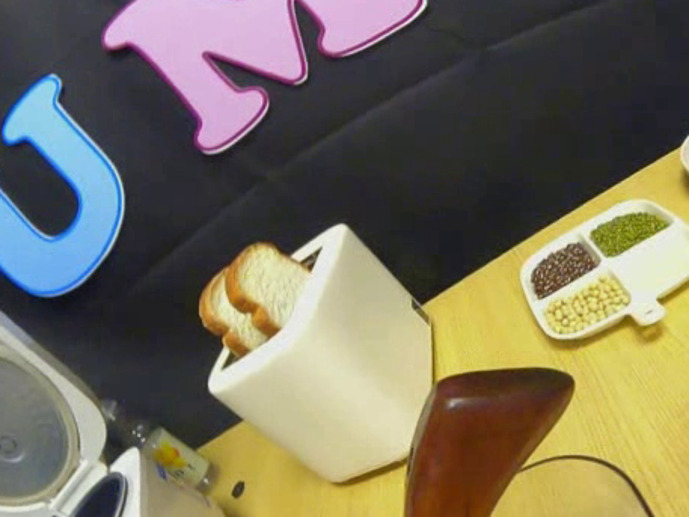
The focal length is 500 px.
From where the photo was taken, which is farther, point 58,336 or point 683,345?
point 58,336

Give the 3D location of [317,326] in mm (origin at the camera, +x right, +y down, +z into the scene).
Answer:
(-20, 54, 338)

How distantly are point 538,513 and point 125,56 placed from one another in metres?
0.764

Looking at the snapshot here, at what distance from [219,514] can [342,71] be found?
23.14 inches

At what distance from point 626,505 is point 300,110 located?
1.966 feet

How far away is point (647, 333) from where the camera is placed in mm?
301

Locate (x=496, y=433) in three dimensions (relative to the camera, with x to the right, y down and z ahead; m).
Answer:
(0.028, 0.037, 0.082)

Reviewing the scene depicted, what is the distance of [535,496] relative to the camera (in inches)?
9.97

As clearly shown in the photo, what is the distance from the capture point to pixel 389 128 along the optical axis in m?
0.613

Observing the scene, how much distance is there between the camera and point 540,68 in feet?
1.860

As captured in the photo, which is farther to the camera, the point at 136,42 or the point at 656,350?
the point at 136,42

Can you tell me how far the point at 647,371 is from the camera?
275 millimetres

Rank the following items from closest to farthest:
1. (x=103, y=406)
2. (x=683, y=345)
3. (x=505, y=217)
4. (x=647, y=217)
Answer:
(x=683, y=345), (x=647, y=217), (x=103, y=406), (x=505, y=217)

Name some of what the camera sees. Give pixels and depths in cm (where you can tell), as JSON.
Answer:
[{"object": "white toaster", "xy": [326, 360], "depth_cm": 33.7}, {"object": "glass rice tray", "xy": [597, 496]}, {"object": "dark wooden spoon", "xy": [469, 451], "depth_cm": 8.4}]

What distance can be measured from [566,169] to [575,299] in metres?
0.318

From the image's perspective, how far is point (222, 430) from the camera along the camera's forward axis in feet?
2.504

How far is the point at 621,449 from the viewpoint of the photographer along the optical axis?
23.9cm

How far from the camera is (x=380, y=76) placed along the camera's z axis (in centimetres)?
58.9
